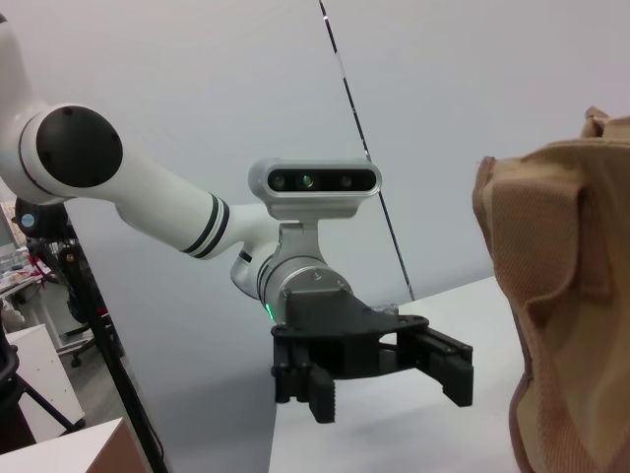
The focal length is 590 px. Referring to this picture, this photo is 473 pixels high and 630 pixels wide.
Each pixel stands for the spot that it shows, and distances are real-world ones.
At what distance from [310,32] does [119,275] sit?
41.3 centimetres

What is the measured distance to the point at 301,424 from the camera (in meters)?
0.58

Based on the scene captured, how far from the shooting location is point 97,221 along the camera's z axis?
799mm

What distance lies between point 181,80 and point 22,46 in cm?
20.4

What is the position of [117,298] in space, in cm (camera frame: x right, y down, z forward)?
(-27.8, 8.2, 81.8)

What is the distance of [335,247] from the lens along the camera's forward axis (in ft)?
2.74

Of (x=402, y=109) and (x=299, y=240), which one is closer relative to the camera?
(x=299, y=240)

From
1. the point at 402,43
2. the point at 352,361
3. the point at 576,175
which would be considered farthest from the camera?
the point at 402,43

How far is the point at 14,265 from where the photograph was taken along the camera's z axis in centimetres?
394.8

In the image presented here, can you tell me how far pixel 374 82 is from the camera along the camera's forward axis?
2.611 feet

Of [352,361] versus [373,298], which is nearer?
[352,361]

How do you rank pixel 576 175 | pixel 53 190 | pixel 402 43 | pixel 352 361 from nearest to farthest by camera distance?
pixel 576 175 → pixel 352 361 → pixel 53 190 → pixel 402 43

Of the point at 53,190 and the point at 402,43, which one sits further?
the point at 402,43

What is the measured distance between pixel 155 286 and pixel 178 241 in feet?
1.01

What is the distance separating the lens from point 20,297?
12.318ft

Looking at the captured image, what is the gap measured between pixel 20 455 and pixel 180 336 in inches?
24.89

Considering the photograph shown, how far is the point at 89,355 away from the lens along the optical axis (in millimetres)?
3999

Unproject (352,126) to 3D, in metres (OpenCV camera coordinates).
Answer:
(0.042, -0.151, 0.806)

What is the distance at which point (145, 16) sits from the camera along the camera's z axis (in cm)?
77.5

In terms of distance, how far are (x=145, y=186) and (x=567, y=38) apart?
58.6 centimetres

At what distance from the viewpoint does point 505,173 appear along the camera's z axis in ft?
1.10

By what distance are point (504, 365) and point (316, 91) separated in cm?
42.9

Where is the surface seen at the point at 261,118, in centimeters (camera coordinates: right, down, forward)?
(-8.1, -16.0, 80.1)
